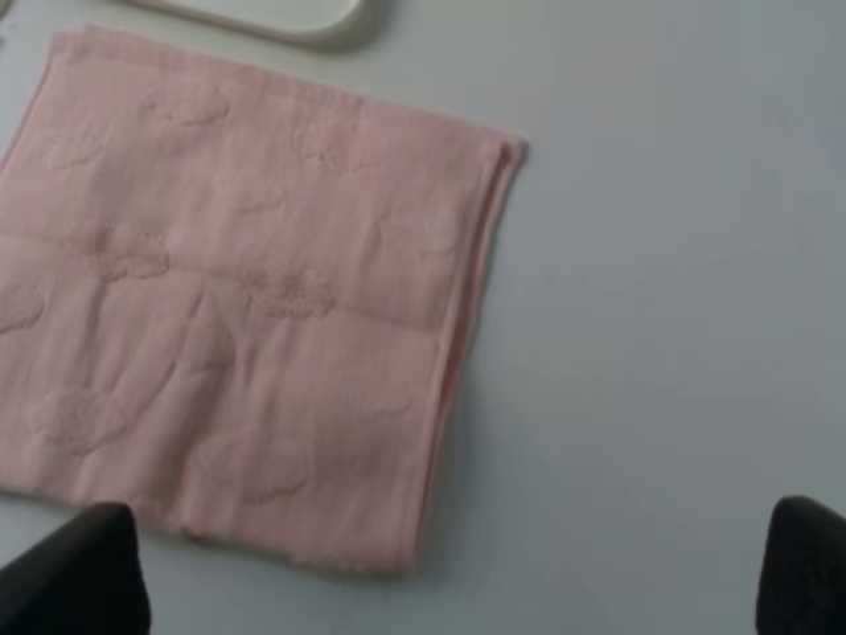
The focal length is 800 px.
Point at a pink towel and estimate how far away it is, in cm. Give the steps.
Pixel: (239, 304)
Edge pixels: (164, 528), (283, 76)
Apparent span = √((283 − 164)² + (528 − 76)²) = 467 px
Actual span ≈ 23.3 cm
Distance = focal length × actual span / apparent span = 800 × 23.3 / 467 = 39.9 cm
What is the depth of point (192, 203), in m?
0.40
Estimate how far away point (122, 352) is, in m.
0.38
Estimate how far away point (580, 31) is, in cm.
44.5
